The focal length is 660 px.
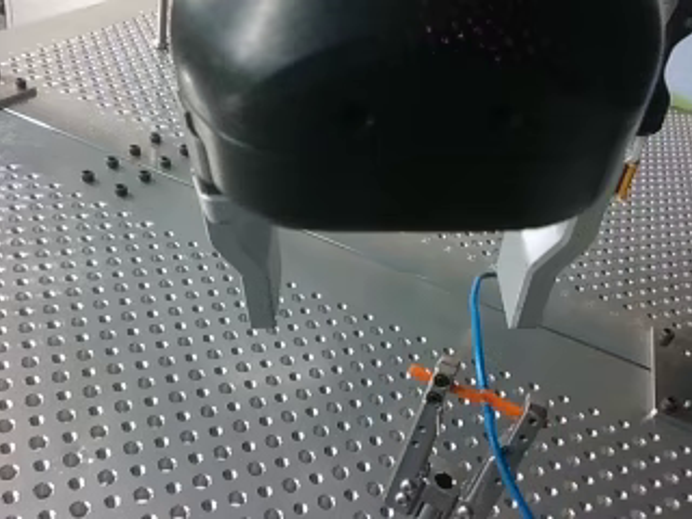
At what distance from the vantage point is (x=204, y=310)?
1.395 feet

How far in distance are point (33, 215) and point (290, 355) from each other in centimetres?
21.6

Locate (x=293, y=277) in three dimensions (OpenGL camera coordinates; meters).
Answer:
(-0.038, -0.013, -0.473)

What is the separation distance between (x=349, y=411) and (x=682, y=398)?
238mm

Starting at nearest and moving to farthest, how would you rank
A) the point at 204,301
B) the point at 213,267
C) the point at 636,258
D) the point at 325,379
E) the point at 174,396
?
the point at 174,396, the point at 325,379, the point at 204,301, the point at 213,267, the point at 636,258

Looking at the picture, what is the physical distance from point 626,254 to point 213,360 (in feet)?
1.327

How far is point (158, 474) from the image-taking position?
0.323 metres

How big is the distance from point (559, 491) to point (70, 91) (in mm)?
546

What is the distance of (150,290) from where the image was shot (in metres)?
0.430

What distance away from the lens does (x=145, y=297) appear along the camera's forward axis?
1.396 feet

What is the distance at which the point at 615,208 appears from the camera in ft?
2.226

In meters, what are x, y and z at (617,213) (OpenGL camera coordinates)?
(0.276, 0.047, -0.673)

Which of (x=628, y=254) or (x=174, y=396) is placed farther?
(x=628, y=254)

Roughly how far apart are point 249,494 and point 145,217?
0.247 meters

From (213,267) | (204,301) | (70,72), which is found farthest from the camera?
(70,72)

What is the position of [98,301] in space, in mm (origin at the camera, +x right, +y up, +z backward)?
(-156, -27, -413)

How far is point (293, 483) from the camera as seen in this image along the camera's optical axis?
33.8 cm

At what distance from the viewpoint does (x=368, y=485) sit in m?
0.346

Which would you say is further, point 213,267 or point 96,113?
point 96,113

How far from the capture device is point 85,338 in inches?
15.28

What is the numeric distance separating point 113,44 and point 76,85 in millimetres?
125

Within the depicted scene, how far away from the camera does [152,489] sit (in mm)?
316

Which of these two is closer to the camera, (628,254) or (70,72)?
(628,254)
